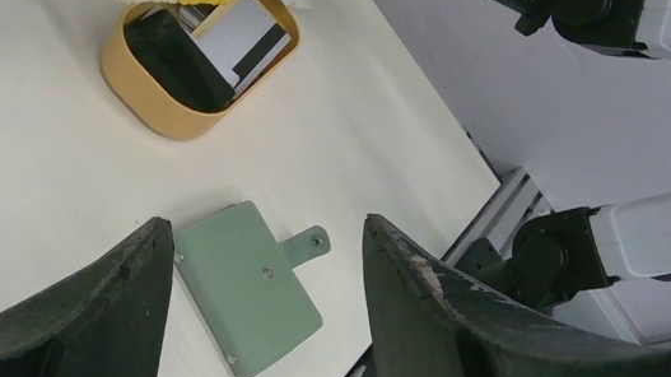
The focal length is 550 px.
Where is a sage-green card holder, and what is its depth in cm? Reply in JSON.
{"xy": [236, 266], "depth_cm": 36.8}
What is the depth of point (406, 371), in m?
0.100
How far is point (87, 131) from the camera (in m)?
0.364
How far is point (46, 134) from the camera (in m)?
0.345
